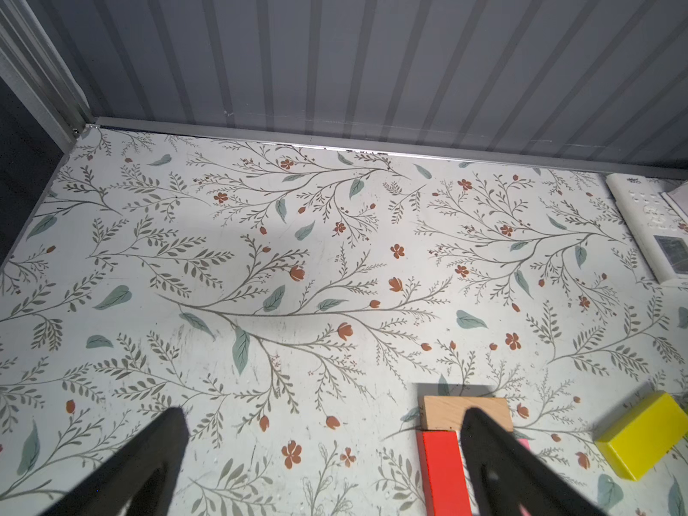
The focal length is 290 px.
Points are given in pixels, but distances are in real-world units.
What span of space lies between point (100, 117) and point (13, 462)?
14.70 inches

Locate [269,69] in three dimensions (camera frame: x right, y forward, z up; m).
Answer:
(-0.093, 0.351, 0.218)

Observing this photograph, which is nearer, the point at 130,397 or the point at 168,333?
the point at 130,397

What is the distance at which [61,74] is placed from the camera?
0.33 meters

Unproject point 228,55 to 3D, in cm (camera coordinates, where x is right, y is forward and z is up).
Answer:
(-13.8, 33.5, 22.6)

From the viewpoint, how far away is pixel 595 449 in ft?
0.90

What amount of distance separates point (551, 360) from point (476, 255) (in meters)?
0.12

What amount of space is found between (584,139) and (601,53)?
13.4 centimetres

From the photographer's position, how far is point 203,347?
9.98 inches

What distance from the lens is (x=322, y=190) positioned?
0.36m

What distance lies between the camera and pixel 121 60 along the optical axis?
1.079ft

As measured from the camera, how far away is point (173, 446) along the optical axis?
0.08 meters

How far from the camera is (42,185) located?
0.34 meters

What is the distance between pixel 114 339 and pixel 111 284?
5.2 centimetres

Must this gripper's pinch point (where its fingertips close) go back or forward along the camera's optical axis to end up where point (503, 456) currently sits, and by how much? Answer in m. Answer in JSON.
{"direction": "back", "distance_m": 0.018}

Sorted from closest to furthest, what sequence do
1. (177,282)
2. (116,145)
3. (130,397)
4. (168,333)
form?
1. (130,397)
2. (168,333)
3. (177,282)
4. (116,145)

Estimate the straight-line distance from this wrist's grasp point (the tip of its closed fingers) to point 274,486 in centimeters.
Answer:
17.4

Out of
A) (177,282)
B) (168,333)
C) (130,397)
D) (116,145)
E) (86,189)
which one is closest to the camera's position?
(130,397)

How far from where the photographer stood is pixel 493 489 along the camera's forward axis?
3.30 inches

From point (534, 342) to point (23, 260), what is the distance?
0.51 m

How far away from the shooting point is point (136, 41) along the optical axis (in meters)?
0.31

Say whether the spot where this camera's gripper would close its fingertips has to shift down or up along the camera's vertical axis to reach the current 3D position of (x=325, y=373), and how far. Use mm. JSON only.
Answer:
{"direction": "down", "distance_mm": 48}

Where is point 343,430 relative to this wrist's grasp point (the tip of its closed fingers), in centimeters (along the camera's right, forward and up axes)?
(0.6, 14.9, -8.5)

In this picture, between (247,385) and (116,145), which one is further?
(116,145)

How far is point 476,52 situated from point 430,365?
0.34 metres

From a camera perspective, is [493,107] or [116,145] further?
[493,107]

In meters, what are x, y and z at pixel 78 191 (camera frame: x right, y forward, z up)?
(-0.299, 0.302, 0.069)
